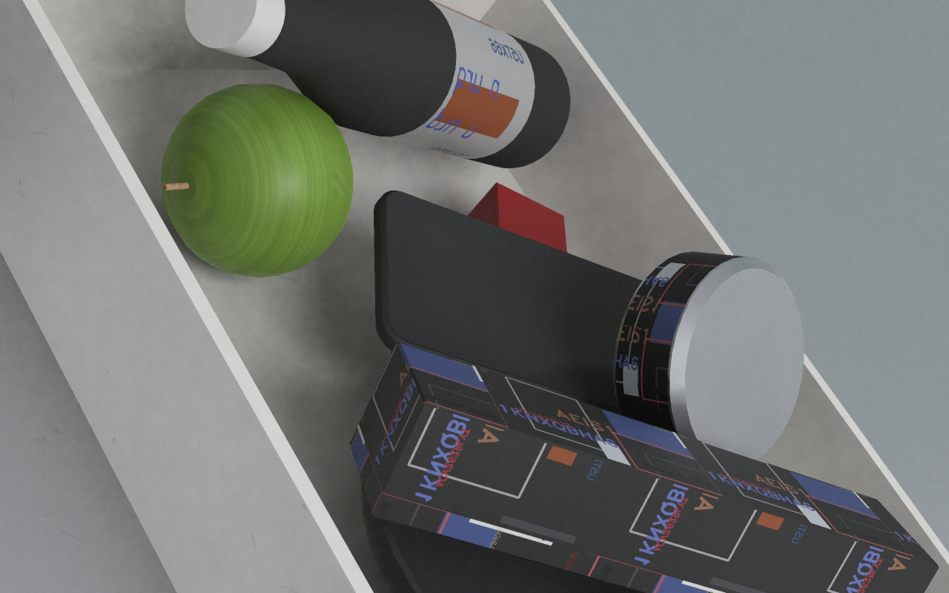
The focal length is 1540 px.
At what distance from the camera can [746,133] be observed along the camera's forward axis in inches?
38.00

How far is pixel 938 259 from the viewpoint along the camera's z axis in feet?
3.321

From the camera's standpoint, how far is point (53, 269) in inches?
20.85

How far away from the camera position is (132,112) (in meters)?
0.635

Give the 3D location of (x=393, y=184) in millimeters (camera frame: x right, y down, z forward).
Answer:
(-37, -52, 709)

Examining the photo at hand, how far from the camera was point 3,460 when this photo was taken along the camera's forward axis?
496mm

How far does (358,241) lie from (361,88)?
0.338 ft

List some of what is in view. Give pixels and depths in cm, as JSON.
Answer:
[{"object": "can", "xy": [712, 351], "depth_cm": 57.6}, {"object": "phone", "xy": [496, 299], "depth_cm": 60.8}]

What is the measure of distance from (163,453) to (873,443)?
44.7cm

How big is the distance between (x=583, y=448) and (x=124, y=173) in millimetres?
174

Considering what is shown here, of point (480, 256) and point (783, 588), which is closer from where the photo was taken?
point (783, 588)

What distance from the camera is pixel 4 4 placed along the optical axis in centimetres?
53.2

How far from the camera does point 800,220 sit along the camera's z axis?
93.2 cm

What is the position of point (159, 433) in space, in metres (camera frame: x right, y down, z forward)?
(-0.103, 0.044, 0.499)

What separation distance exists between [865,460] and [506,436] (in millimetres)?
233

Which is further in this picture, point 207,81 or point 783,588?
point 207,81

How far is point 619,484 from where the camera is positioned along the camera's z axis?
1.657ft

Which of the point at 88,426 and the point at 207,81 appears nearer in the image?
the point at 88,426
